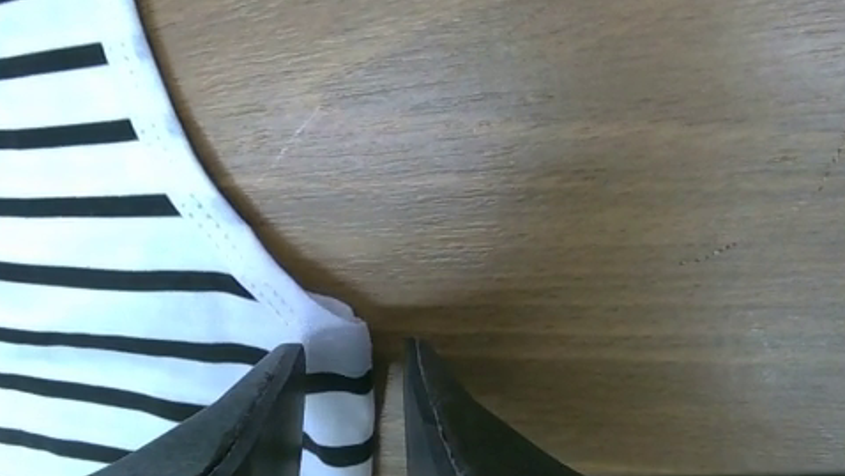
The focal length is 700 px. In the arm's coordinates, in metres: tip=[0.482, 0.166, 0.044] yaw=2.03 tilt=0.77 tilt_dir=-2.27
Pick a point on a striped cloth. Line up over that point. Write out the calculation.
Striped cloth: at (38, 284)
Where the gripper would land: (364, 348)
Error right in the image: about -0.093 m
Error up in the image: about 0.008 m
Image right, in the arm's axes = (cos(yaw), sin(yaw)) = (cos(2.03), sin(2.03)) = (-0.443, 0.896)
Image up, in the arm's axes = (-sin(yaw), cos(yaw)) = (-0.896, -0.443)
Move = error right * image right + error up * image up = -0.093 * (-0.443, 0.896) + 0.008 * (-0.896, -0.443) = (0.034, -0.087) m
Target = tip + move = (0.482, 0.166) + (0.034, -0.087) = (0.516, 0.079) m
Distance to move = sqrt(0.034^2 + (-0.087)^2) = 0.093 m
Lined up to begin with (within 0.02 m)? 0.093 >= 0.02, so no
